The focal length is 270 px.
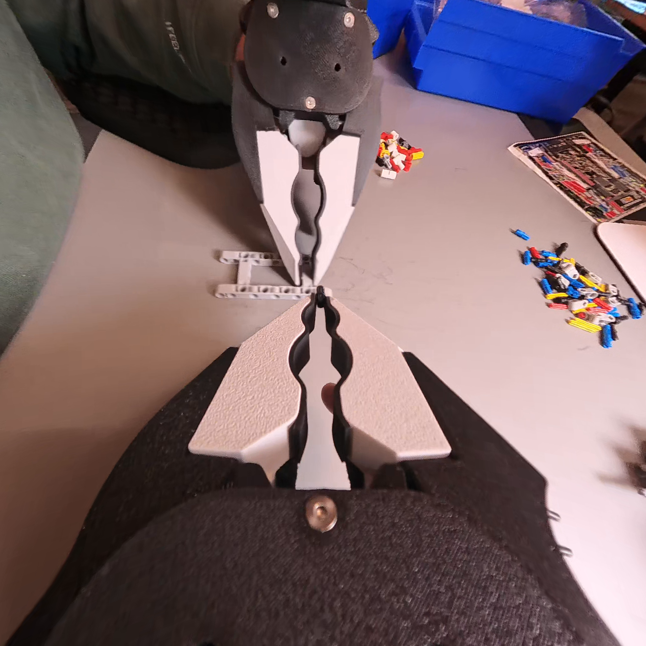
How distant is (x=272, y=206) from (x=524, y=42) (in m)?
0.458

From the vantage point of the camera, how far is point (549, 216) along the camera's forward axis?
0.324m

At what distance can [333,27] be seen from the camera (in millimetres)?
147

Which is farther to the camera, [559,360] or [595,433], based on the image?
[559,360]

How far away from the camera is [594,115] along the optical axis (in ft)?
1.636

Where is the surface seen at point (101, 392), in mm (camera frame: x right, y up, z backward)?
(-132, -41, -162)

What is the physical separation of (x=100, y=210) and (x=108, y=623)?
0.902ft

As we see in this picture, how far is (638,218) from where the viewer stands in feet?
1.164

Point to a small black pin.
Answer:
(320, 301)

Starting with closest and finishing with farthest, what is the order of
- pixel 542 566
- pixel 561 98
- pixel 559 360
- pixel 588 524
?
1. pixel 542 566
2. pixel 588 524
3. pixel 559 360
4. pixel 561 98

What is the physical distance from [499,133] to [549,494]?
0.469 m

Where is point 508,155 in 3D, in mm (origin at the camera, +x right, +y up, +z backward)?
(260, 234, -379)

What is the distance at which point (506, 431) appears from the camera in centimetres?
19.2

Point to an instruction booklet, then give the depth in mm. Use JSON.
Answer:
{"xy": [580, 174], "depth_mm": 383}

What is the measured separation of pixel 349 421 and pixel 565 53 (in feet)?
1.928

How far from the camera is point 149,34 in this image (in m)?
0.246

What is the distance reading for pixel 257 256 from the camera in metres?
0.223

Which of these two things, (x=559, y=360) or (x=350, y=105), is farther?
(x=559, y=360)

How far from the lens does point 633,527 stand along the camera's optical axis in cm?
17.5
